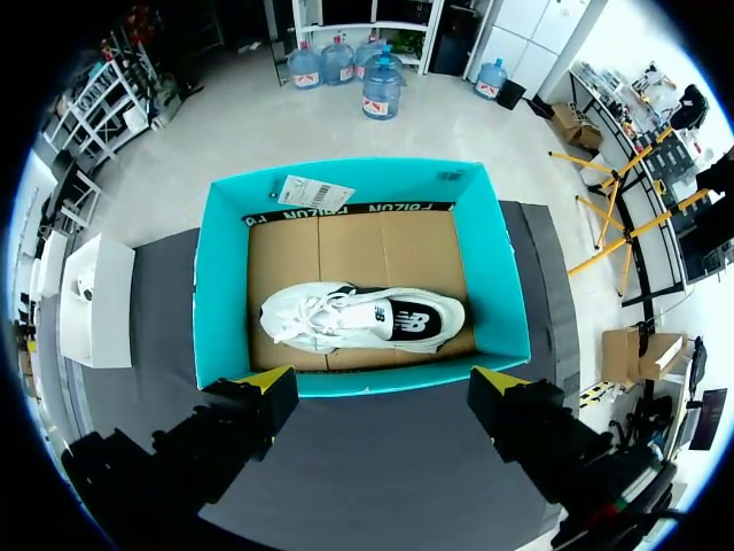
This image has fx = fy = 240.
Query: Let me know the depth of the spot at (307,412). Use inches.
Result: 13.7 inches.
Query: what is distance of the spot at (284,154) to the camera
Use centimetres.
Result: 135.3 centimetres.
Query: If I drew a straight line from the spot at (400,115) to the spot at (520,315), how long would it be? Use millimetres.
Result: 1827 millimetres.
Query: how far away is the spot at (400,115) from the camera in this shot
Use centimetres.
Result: 152.5 centimetres.
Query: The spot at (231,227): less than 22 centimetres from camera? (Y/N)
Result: N.
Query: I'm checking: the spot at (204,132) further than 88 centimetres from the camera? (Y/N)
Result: Y.
